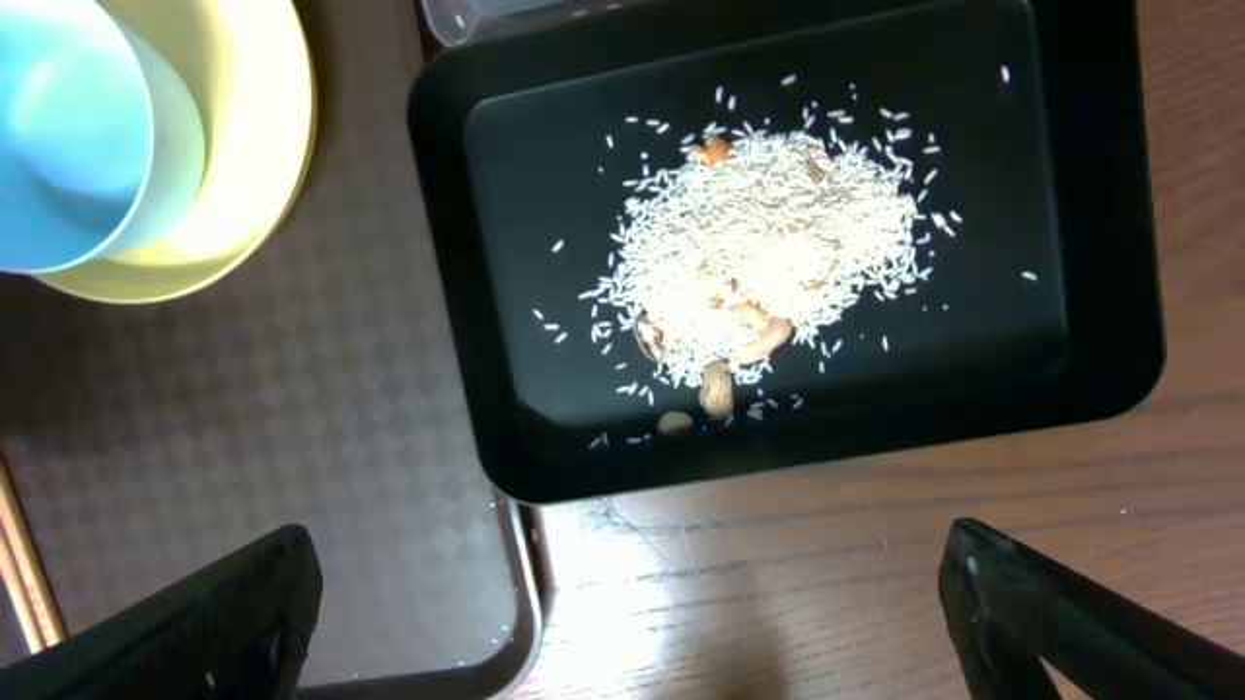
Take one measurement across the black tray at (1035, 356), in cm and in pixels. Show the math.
True span ≈ 27.7 cm
Edge pixels: (443, 277), (1145, 172)
Apparent span = √((1145 - 443)² + (277 - 172)²) = 710 px
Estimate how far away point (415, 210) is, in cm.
29.2
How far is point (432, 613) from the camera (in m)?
0.318
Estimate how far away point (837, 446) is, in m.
0.268
